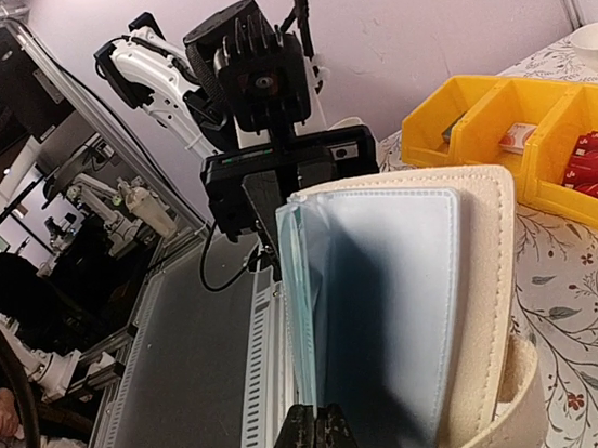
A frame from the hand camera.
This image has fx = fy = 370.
Give me the range from the camera to the spot at (345, 439).
=> 7.1 cm
How much distance separates the camera from the spot at (108, 402)?
=> 65.9 cm
How far from the camera would you say the spot at (61, 292) is?
=> 276.0 cm
Guess how far the spot at (278, 73) is from the lens.
=> 14.0 cm
